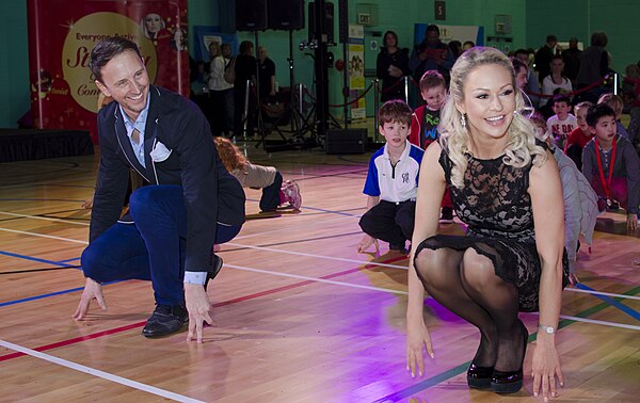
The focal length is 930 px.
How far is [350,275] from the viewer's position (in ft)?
14.7

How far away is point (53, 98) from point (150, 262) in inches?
364

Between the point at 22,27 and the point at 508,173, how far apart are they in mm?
12198

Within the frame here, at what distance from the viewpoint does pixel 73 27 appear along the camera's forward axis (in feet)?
39.8

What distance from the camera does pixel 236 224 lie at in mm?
3615

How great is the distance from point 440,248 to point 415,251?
11 cm

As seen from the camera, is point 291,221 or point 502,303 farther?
point 291,221

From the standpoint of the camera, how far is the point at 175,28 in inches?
500

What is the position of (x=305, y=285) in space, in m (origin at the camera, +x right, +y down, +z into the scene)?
(-0.07, 0.39, 4.29)

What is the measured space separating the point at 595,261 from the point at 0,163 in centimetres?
800

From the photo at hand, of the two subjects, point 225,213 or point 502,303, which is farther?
point 225,213

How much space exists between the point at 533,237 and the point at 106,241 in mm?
1613

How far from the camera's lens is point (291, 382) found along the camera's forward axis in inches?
113

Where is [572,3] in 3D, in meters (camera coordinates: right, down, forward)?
(5.76, -4.52, 21.20)

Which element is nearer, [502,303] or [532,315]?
[502,303]

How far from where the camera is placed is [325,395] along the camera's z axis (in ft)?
9.00

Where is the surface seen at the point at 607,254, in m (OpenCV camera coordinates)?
(1.51, 0.28, 4.87)

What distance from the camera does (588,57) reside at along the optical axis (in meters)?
12.4

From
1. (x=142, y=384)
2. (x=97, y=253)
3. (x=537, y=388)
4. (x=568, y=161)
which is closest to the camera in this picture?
(x=537, y=388)

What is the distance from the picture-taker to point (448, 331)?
11.2ft

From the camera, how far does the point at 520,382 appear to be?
2.70m

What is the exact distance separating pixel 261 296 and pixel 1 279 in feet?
4.67

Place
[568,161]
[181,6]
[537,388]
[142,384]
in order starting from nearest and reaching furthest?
[537,388] < [142,384] < [568,161] < [181,6]
